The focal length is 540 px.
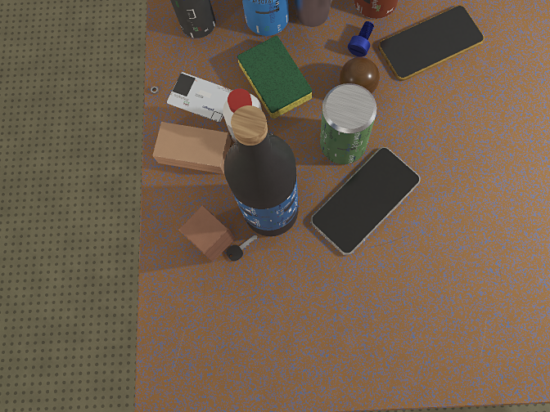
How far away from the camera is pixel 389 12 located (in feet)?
2.64

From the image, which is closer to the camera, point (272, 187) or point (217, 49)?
point (272, 187)

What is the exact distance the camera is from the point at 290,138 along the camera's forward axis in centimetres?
77.6

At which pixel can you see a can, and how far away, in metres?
[346, 123], 0.646 metres

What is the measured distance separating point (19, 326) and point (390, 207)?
3.757ft

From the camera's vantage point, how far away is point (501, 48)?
79.3cm

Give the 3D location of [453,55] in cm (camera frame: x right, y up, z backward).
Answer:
(26.1, 22.2, -78.6)

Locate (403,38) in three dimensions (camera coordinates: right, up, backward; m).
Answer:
(0.191, 0.250, -0.797)

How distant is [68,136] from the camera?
5.205ft

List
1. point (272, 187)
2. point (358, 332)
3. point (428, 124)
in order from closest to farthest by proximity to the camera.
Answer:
1. point (272, 187)
2. point (358, 332)
3. point (428, 124)

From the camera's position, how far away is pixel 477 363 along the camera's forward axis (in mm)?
683

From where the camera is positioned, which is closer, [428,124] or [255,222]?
[255,222]

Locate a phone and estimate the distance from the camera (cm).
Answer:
[430, 42], 79.3 cm

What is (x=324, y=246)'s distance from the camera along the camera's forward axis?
733 mm

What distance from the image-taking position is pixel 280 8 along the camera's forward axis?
76.2 cm

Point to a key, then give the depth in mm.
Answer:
(238, 249), 735 mm

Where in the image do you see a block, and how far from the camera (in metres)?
(191, 147), 0.746 metres

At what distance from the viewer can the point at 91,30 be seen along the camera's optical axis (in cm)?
167.2

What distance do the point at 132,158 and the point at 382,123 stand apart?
3.159 ft

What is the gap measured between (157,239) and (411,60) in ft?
1.46

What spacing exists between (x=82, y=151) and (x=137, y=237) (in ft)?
1.01
